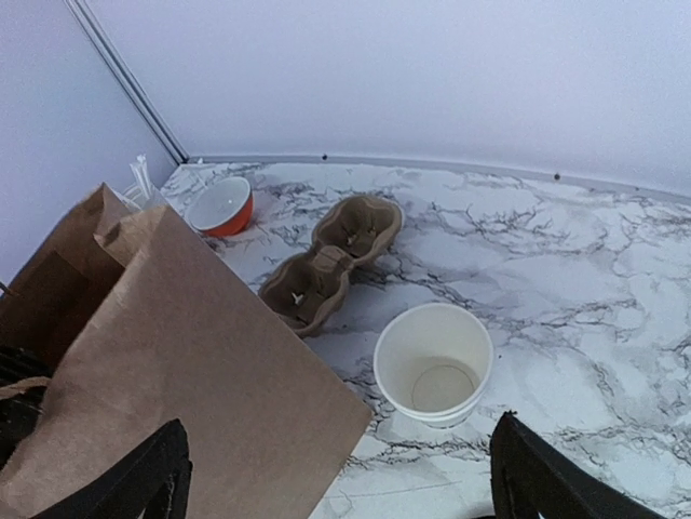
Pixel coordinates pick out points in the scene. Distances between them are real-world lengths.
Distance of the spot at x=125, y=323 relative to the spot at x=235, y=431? 4.2 inches
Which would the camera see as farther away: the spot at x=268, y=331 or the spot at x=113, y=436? the spot at x=268, y=331
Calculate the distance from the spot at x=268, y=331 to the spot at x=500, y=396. 10.1 inches
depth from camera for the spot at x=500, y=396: 13.1 inches
